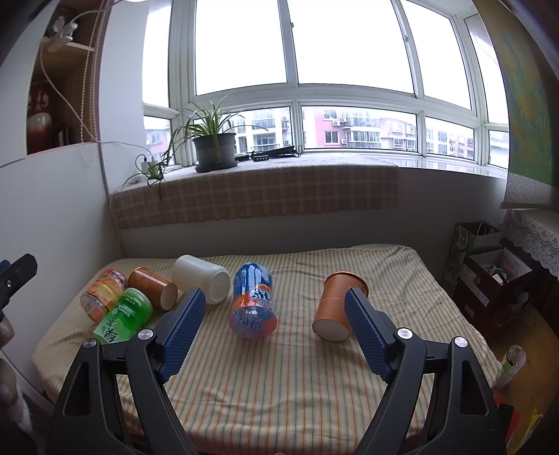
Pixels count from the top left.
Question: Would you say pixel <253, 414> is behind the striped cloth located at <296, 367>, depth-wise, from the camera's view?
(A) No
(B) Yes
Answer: (A)

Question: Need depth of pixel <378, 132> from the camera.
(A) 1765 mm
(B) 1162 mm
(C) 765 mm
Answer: (B)

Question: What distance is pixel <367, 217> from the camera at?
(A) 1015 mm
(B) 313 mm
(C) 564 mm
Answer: (C)

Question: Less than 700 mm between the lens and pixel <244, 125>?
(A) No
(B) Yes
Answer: (A)

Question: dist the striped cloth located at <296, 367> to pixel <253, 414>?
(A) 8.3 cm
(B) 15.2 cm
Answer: (A)

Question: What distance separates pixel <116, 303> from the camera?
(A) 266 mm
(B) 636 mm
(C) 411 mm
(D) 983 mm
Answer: (A)

